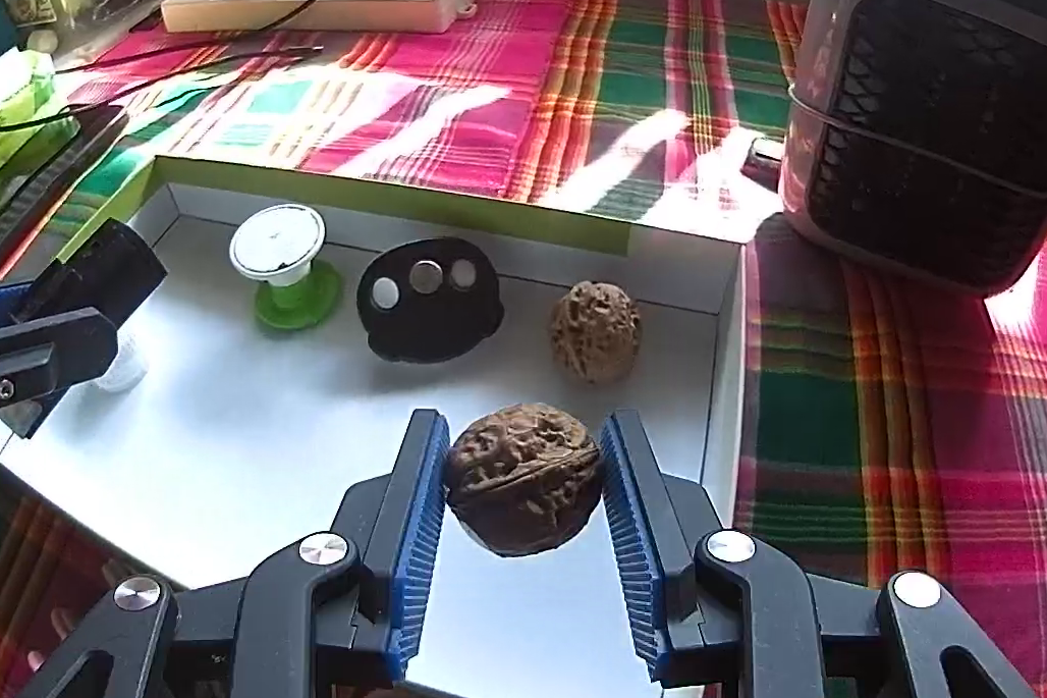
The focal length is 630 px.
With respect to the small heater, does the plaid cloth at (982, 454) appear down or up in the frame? down
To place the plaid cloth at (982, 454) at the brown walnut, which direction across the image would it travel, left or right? left
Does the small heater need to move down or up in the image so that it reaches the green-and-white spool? down
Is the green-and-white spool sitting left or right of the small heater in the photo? left
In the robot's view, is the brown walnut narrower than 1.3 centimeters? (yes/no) no
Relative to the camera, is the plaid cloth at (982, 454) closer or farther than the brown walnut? farther
